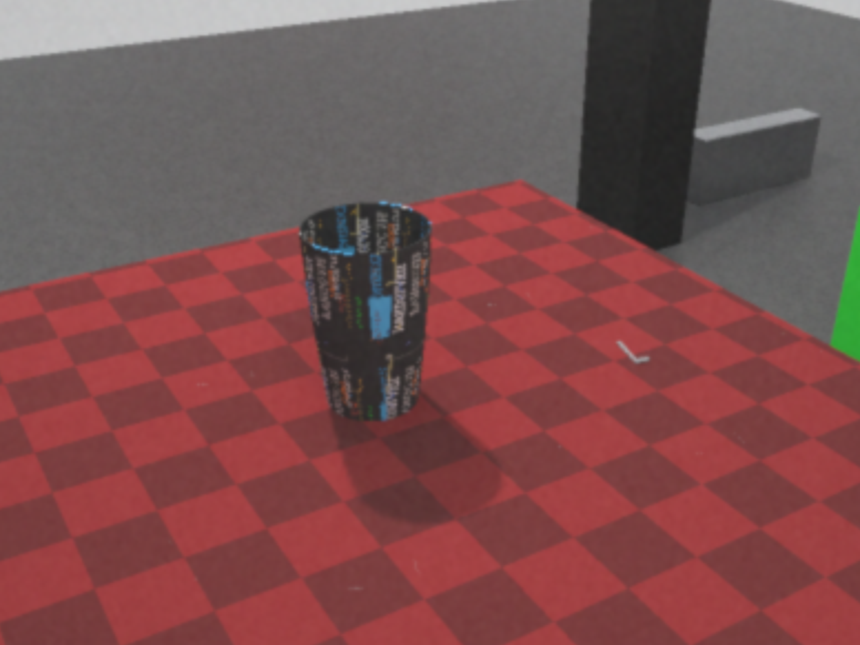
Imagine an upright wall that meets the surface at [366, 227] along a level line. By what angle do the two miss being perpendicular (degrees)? 87°
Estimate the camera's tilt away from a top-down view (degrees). 62°
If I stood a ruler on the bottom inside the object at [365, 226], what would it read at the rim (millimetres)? 142 mm
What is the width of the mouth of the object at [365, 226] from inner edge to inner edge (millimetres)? 94 mm
